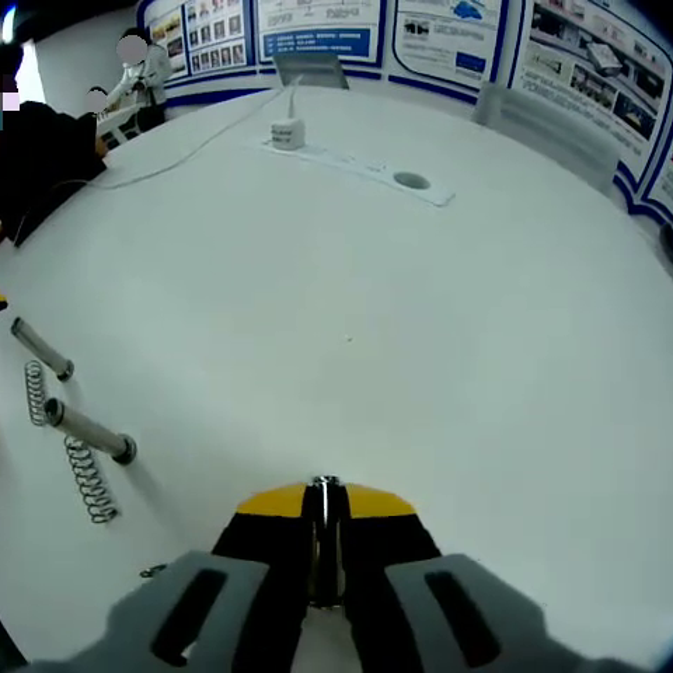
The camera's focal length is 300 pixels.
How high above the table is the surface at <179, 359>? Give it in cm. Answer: 0.0
